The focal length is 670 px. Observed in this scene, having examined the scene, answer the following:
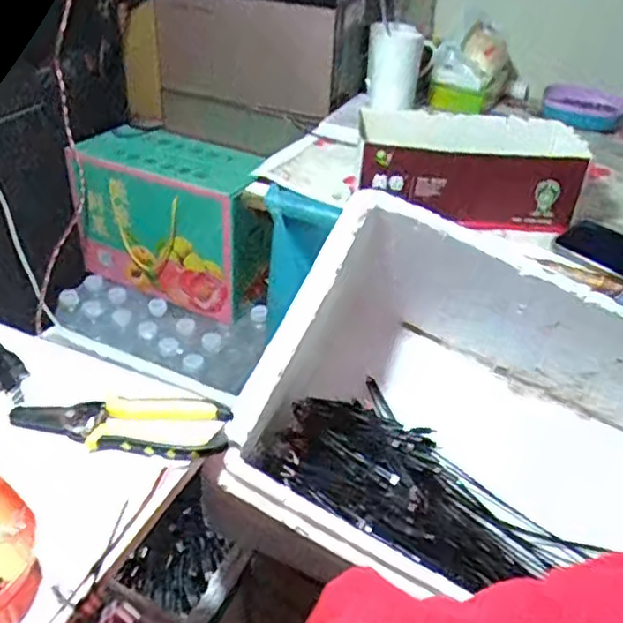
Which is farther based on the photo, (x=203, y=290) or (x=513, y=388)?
(x=203, y=290)

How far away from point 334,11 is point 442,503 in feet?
2.243

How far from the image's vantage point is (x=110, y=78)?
3.626 ft

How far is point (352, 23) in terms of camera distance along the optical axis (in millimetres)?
1024

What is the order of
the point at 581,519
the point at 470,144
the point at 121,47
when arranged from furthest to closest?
the point at 121,47 → the point at 470,144 → the point at 581,519

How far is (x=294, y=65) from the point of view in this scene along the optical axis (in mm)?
1009

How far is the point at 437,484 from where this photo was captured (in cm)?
66.8

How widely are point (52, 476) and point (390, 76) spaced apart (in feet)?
2.445

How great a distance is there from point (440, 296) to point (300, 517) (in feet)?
1.096

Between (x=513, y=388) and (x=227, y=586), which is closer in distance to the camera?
(x=227, y=586)

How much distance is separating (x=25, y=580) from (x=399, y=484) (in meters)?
0.347

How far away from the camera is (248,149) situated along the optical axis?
106.5 cm

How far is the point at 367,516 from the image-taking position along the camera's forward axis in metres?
0.608

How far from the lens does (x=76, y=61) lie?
3.335 ft

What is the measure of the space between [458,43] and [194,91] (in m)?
0.428

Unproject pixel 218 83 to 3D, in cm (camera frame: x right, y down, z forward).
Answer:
(-14.9, -36.6, 107.1)

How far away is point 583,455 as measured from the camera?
80.8cm

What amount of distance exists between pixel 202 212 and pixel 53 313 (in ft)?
1.085

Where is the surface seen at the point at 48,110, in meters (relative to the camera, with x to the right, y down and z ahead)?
(-0.405, -0.308, 1.025)

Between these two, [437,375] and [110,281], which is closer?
[437,375]

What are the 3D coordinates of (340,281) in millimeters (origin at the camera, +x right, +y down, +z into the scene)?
(33, -34, 764)

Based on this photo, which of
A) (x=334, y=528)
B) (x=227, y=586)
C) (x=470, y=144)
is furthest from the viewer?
(x=470, y=144)

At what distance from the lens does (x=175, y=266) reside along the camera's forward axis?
1091mm
